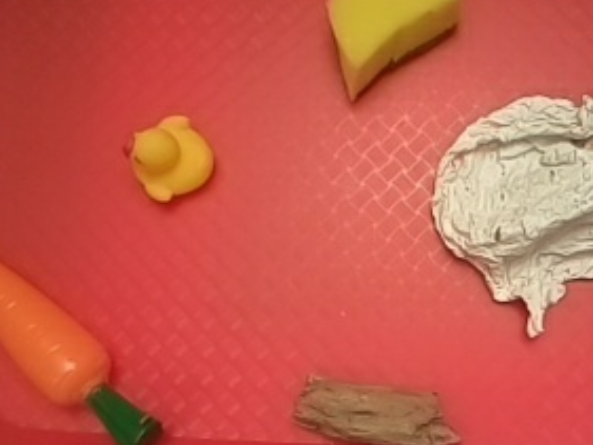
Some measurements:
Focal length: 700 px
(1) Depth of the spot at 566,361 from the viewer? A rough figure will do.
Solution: 27cm
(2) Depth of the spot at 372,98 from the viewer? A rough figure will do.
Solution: 30cm
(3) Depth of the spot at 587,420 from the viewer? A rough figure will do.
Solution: 26cm
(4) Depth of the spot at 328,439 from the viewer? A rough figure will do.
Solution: 28cm
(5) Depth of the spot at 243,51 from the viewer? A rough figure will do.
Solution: 31cm
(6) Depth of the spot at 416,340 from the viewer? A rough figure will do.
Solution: 28cm
